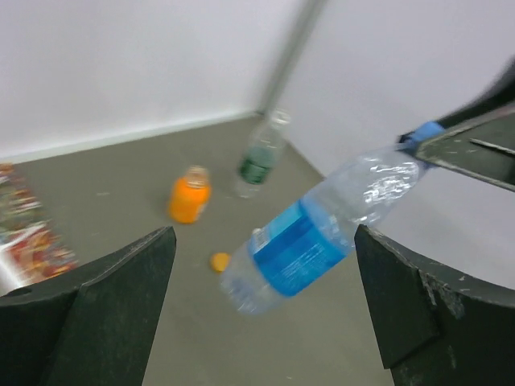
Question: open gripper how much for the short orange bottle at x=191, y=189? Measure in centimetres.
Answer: 6.6 centimetres

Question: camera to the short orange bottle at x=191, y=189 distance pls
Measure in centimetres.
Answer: 55.7 centimetres

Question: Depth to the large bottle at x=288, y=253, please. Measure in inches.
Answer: 9.9 inches

